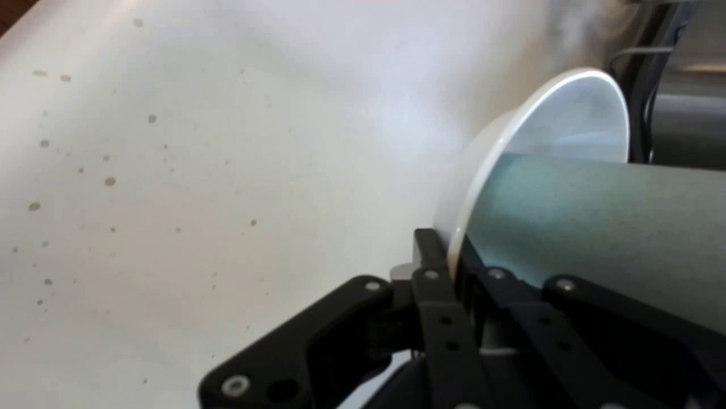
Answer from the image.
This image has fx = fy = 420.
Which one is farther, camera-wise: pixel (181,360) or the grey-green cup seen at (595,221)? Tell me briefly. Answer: Pixel (181,360) is further away.
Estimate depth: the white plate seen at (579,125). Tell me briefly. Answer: Maybe 18.9cm.
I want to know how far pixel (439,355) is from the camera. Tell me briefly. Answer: Depth: 8.5cm.
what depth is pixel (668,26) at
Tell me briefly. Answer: Depth: 34.4cm.
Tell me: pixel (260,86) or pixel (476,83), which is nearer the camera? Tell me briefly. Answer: Pixel (260,86).
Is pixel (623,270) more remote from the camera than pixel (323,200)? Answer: nope
